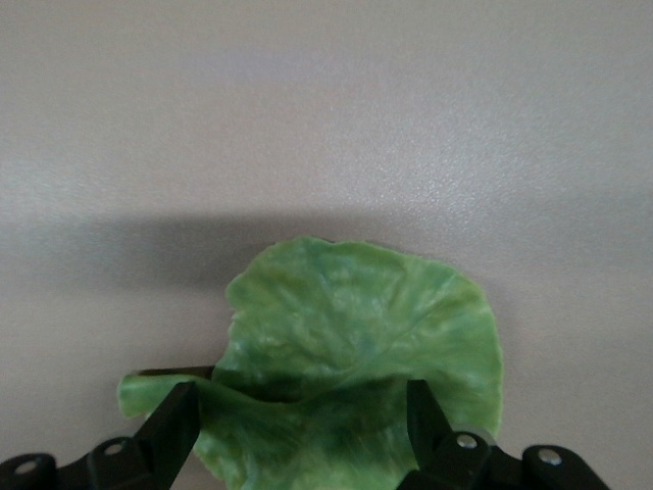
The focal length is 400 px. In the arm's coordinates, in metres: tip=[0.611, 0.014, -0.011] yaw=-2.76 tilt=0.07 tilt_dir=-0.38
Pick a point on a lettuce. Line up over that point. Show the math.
Lettuce: at (352, 363)
Going straight down, the gripper lands at: (302, 390)
Offset right in the image ~ 0.020 m
Offset up in the image ~ 0.019 m
Image right, in the arm's axes = (cos(yaw), sin(yaw)) = (cos(-2.76), sin(-2.76)) = (-0.928, -0.372)
Image up, in the arm's axes = (-sin(yaw), cos(yaw)) = (0.372, -0.928)
Move = offset right * image right + offset up * image up = 0.020 * (-0.928, -0.372) + 0.019 * (0.372, -0.928) = (-0.011, -0.025) m
Target = tip + move = (0.611, 0.014) + (-0.011, -0.025) = (0.600, -0.011) m
Distance to move = sqrt((-0.011)**2 + (-0.025)**2) = 0.027 m
Already lined up (within 0.02 m)? 0.027 >= 0.02, so no
